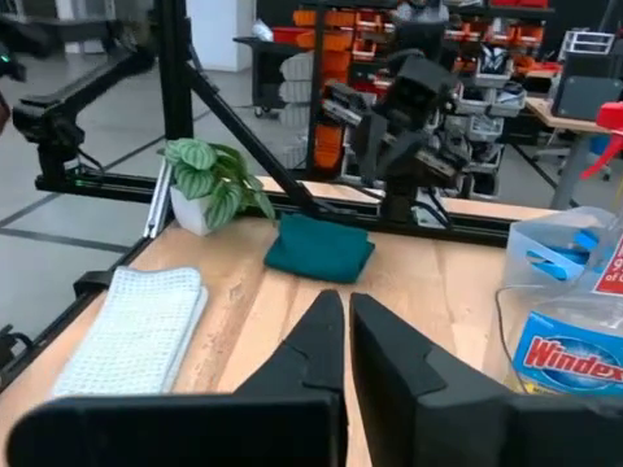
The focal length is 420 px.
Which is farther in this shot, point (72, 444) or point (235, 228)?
point (235, 228)

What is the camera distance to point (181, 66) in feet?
2.00

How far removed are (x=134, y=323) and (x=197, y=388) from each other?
0.10 m

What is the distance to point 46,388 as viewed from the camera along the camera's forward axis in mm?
375

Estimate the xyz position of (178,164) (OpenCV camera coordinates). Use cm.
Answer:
(-18.4, -9.6, 57.6)

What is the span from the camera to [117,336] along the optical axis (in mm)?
413

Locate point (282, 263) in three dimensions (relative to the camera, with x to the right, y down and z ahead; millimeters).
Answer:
(-39, 41, 563)

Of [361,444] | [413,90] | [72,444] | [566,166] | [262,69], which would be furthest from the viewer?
[262,69]

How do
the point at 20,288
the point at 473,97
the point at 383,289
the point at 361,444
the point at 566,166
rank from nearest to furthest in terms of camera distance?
the point at 361,444
the point at 383,289
the point at 20,288
the point at 473,97
the point at 566,166

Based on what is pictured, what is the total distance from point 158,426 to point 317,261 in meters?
0.53

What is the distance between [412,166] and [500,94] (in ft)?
5.98

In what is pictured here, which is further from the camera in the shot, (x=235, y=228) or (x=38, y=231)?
(x=38, y=231)

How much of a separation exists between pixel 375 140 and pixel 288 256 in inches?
7.79

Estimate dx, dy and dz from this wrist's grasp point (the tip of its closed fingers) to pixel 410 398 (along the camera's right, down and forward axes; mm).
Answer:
(5, 5, -49)

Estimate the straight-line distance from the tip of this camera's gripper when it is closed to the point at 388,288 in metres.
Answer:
0.45

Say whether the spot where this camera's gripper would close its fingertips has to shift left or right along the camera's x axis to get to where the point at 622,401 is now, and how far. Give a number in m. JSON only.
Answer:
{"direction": "right", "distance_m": 0.018}

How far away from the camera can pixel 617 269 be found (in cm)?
29.6

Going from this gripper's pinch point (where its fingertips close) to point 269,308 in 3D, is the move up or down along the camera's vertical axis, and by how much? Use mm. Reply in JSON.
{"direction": "down", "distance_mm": 70}

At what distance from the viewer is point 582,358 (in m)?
0.32

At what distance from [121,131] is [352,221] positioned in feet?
11.43

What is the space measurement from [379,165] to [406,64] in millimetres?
118

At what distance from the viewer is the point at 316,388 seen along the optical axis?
59 millimetres

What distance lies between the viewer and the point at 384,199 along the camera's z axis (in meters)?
0.69

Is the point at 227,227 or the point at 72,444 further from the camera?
the point at 227,227

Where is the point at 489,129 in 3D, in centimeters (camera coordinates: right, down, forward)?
(87.6, -51.3, 206.1)

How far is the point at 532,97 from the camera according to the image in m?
2.47

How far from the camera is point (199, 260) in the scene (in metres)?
0.58
